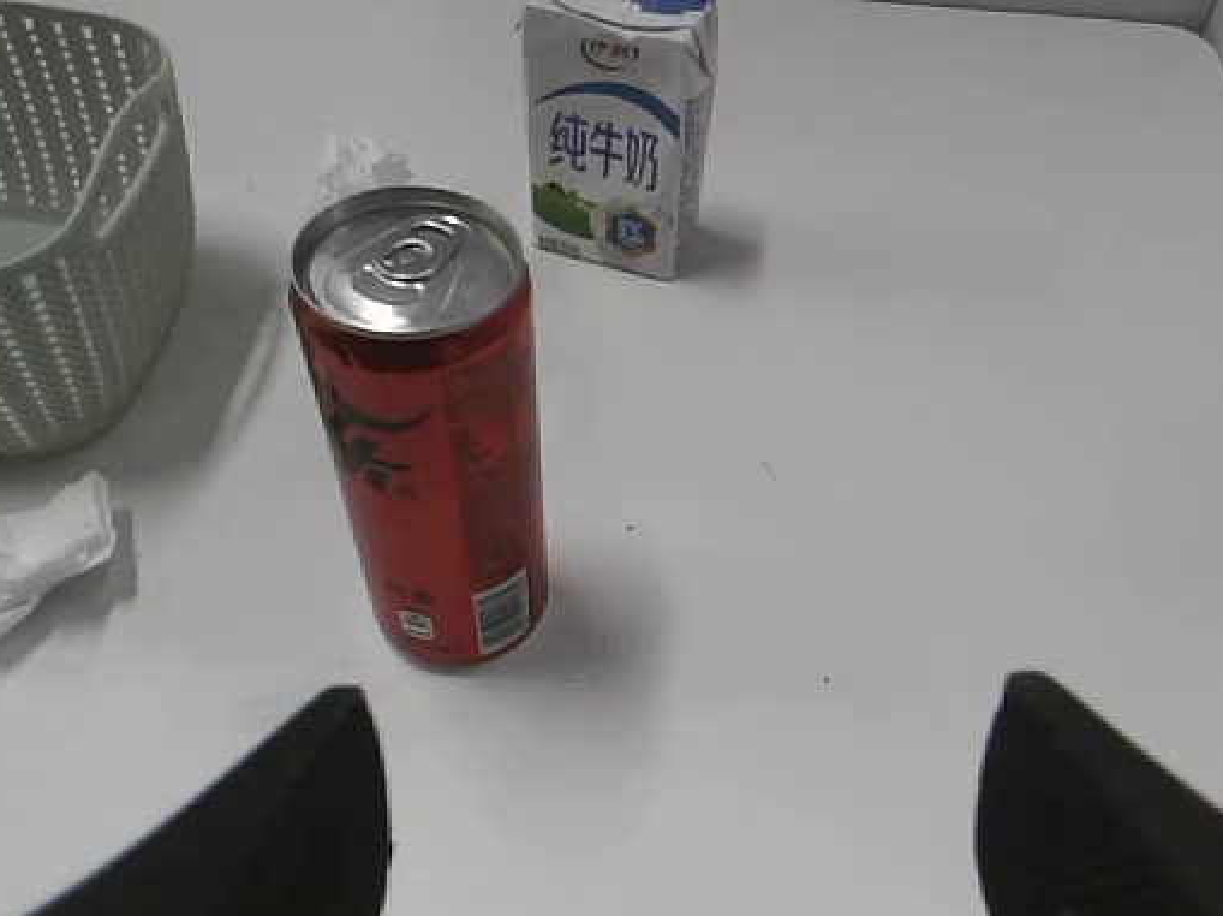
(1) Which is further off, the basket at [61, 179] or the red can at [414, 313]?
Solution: The basket, by depth.
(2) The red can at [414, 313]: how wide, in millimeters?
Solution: I'd say 51 millimeters.
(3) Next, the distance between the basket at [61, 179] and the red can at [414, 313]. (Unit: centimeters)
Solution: Close to 30 centimeters.
